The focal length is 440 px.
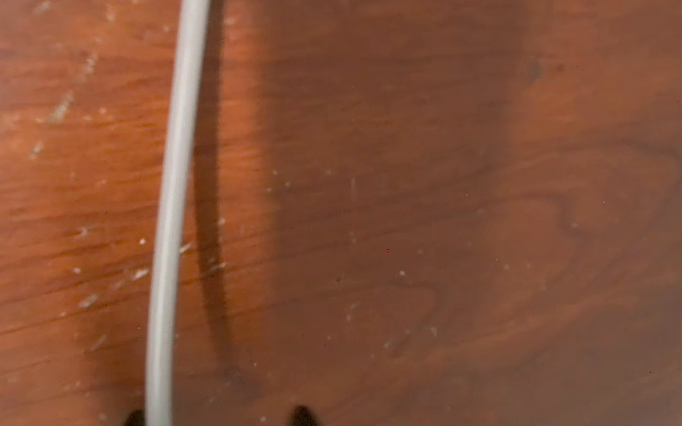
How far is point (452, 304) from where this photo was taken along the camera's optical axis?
0.13 meters

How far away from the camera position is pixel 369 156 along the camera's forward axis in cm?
9.1

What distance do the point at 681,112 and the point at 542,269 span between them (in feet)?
0.15

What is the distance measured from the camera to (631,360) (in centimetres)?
19.0

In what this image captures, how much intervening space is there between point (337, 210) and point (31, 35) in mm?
63

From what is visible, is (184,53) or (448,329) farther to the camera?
(448,329)

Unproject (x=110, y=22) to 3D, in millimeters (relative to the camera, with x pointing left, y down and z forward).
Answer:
(33, -26, 56)

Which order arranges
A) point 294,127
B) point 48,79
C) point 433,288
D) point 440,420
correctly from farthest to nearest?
point 440,420, point 433,288, point 294,127, point 48,79

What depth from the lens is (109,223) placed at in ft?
0.23

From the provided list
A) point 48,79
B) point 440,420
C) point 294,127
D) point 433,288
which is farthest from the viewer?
point 440,420

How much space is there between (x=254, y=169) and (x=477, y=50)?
0.05 m

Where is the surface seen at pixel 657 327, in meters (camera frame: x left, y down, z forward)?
(-0.101, 0.035, 0.186)

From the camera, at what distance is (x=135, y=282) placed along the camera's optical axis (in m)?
0.08

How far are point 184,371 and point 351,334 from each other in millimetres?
42

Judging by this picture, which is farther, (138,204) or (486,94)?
(486,94)

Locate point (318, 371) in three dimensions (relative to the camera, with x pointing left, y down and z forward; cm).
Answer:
(0.7, 3.7, 11.5)

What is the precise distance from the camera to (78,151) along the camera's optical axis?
0.06 meters

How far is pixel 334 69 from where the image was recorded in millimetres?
79

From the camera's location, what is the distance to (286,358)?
0.11 metres

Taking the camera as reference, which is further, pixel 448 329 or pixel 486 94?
pixel 448 329

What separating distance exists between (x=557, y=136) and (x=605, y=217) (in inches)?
1.40

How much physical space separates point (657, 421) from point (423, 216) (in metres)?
0.18

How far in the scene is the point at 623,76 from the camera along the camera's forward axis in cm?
11.6
